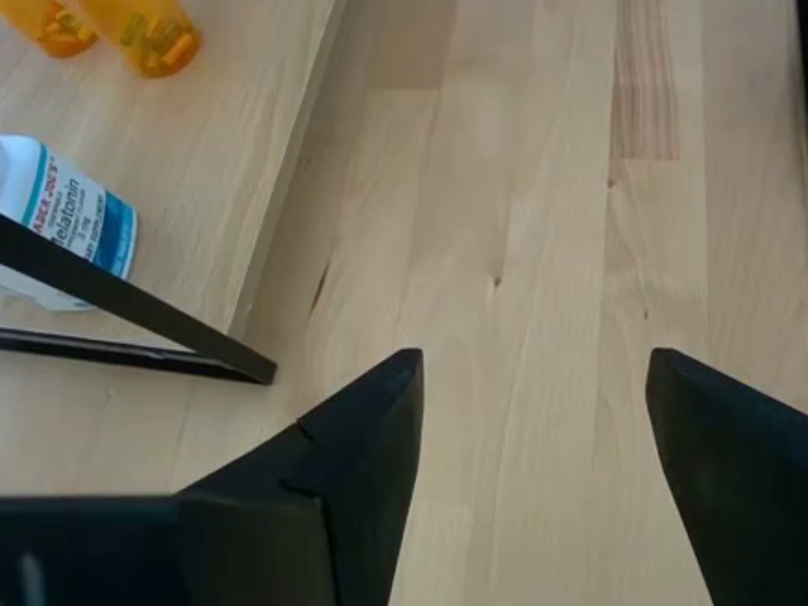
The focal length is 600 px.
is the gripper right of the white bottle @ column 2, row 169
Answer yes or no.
yes

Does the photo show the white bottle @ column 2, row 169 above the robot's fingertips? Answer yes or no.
yes

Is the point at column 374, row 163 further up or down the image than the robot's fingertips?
up

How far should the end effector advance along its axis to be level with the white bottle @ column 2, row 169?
107mm

